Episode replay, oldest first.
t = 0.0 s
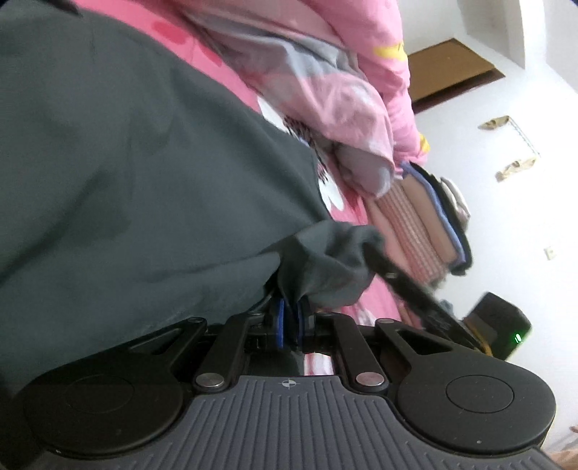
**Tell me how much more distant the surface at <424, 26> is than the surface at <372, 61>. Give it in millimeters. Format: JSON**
{"result_mm": 1389}

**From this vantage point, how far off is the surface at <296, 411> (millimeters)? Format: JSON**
{"result_mm": 51}

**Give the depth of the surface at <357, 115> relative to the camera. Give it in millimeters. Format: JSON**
{"result_mm": 411}

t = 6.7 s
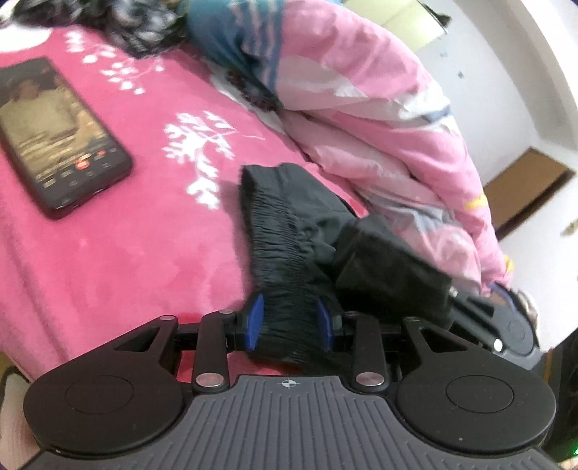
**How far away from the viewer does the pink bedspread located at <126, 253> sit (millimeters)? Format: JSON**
{"result_mm": 125}

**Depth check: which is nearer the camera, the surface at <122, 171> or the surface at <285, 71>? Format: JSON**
{"result": "surface at <122, 171>"}

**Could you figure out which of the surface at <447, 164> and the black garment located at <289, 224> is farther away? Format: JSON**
{"result": "surface at <447, 164>"}

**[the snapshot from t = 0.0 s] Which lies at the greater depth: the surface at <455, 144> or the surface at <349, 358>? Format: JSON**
{"result": "surface at <455, 144>"}

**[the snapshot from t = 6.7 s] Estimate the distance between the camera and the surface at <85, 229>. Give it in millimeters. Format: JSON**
{"result_mm": 112}

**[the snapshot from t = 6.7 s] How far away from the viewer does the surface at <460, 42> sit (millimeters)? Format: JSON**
{"result_mm": 1694}

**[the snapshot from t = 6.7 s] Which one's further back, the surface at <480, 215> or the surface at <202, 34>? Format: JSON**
{"result": "surface at <480, 215>"}

